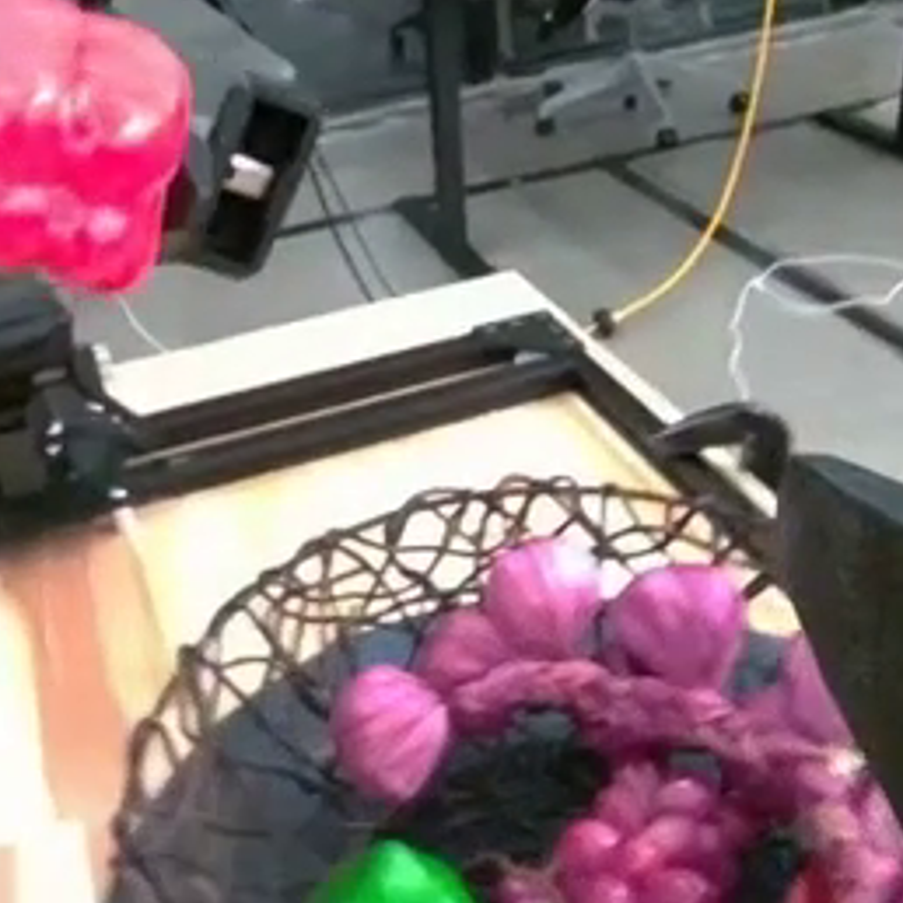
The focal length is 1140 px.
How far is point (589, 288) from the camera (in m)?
2.715
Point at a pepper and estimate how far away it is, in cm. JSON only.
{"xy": [43, 124], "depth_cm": 23.1}
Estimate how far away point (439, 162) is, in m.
2.850
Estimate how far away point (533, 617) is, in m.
0.446
